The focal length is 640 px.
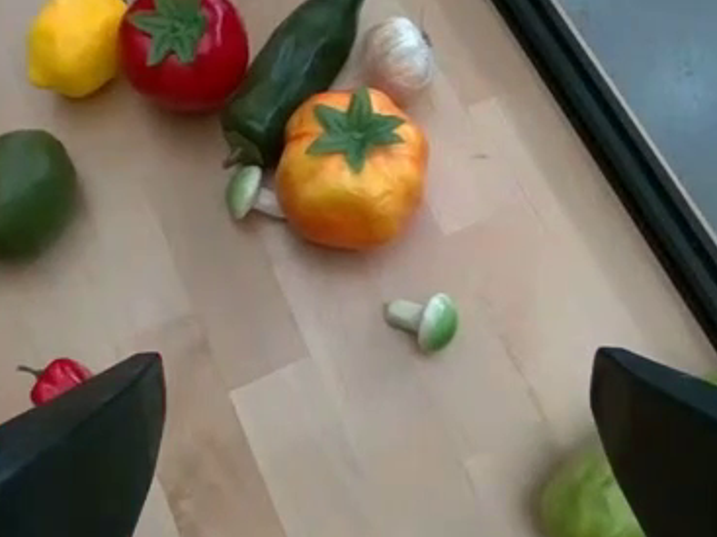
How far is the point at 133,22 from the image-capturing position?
12.76 inches

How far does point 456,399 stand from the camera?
33.4 centimetres

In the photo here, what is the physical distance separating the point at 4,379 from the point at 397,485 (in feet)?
0.70

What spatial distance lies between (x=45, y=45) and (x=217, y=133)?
0.342 feet

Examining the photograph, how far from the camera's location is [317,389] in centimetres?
33.1

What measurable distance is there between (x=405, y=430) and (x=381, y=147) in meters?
0.14

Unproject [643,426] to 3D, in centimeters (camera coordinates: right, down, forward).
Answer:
(4.1, 2.3, 9.5)

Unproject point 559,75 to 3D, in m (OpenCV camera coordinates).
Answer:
(0.117, -0.113, 0.381)

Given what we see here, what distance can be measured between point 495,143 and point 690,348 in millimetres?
153

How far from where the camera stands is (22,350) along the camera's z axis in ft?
1.08

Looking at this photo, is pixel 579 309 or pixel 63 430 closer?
pixel 63 430

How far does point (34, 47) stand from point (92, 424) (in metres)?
0.34

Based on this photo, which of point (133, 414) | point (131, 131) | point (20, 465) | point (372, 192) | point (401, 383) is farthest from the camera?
point (131, 131)

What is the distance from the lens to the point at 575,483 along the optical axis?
0.29 meters

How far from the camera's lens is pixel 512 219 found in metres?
0.36

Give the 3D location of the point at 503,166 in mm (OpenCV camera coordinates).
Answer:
(83, -59, 374)

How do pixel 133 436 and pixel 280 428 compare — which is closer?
pixel 133 436

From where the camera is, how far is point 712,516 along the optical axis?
8.2 centimetres

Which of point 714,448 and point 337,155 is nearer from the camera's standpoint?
point 714,448

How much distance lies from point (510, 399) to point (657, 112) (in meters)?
1.26

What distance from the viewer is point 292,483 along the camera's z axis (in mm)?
317

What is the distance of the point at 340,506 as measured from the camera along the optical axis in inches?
12.40

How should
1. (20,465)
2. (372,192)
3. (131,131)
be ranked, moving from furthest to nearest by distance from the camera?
(131,131), (372,192), (20,465)
